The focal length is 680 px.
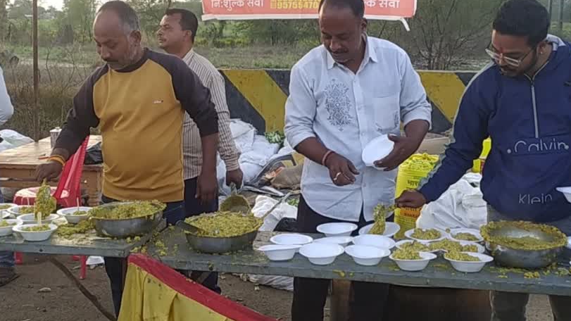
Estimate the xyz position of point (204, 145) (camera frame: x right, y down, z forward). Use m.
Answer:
(-0.40, -0.07, 3.35)

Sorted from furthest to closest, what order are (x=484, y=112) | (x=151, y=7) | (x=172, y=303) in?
(x=151, y=7) > (x=484, y=112) > (x=172, y=303)

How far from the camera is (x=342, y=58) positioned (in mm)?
3040

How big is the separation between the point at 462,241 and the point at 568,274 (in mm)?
438

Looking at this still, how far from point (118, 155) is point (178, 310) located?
1.03 meters

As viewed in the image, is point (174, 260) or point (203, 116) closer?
point (174, 260)

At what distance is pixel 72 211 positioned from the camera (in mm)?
3122

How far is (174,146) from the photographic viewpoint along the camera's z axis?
129 inches

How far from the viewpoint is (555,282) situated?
2.35 metres

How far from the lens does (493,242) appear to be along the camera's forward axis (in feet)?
8.27

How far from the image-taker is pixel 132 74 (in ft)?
10.5

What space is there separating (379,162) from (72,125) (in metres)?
1.55

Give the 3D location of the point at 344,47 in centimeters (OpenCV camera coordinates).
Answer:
(26, -49, 297)

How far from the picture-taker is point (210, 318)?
243cm

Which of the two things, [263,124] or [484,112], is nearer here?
[484,112]

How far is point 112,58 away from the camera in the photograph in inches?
122

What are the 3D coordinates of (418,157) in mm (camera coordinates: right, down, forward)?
(1002, -24, 5195)

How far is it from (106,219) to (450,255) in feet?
4.42

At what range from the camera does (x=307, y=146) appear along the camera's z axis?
10.0 feet

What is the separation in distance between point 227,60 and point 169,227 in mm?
11291

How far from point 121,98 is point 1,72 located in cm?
211

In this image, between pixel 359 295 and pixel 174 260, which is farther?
pixel 359 295

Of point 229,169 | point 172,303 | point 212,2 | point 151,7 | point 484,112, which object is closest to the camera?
point 172,303
